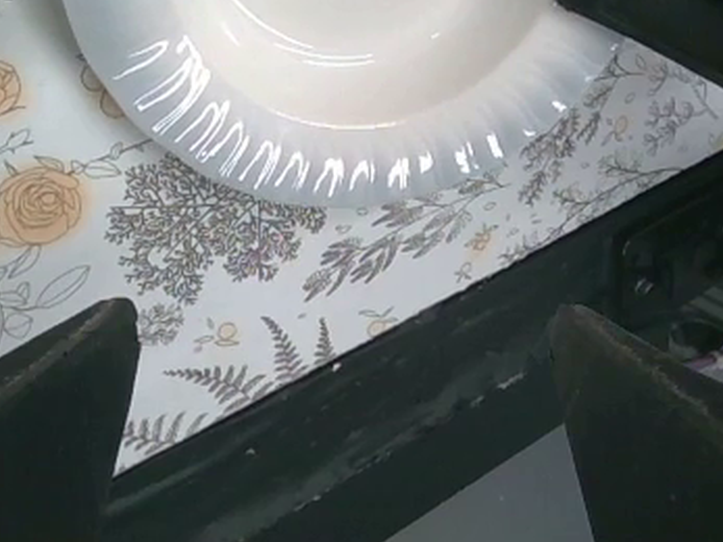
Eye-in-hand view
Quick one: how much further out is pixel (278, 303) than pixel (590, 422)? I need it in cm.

19.7

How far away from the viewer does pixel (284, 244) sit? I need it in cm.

31.7

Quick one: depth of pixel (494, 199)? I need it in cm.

37.2

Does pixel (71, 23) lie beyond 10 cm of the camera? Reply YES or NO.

YES

